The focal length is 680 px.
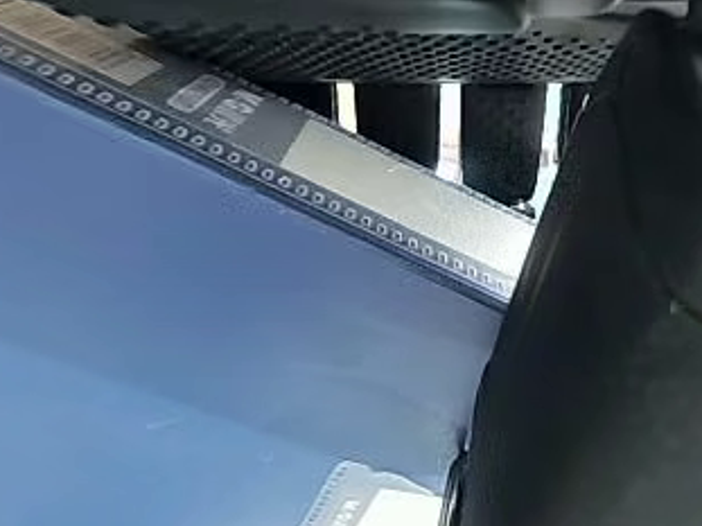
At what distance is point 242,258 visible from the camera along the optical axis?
0.329 feet

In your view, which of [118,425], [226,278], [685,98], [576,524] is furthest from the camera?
[118,425]

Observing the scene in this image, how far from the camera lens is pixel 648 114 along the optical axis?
58 mm

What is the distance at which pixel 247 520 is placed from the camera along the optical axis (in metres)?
0.14

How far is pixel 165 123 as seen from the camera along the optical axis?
94 mm

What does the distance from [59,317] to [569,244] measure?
80 millimetres

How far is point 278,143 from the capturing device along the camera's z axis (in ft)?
0.33

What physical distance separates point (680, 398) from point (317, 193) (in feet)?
0.18

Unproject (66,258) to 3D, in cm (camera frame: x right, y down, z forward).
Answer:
(-3.9, -0.1, 10.6)

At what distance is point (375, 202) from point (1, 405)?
7.2cm

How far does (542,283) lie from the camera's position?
74mm

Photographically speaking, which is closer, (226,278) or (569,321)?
(569,321)

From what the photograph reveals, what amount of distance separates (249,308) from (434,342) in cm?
2.8

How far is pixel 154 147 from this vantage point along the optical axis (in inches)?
3.58

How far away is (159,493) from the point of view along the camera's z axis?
5.39 inches

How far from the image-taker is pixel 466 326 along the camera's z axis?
0.321 feet

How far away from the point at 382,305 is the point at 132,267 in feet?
0.12

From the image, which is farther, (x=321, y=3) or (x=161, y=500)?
(x=161, y=500)

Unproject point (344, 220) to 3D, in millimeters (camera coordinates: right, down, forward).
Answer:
(-1, -6, 94)

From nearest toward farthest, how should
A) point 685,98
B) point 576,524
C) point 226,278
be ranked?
point 685,98, point 576,524, point 226,278

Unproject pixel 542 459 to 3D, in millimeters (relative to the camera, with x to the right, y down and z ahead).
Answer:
(23, 23, 80)

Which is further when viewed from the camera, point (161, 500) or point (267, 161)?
point (161, 500)
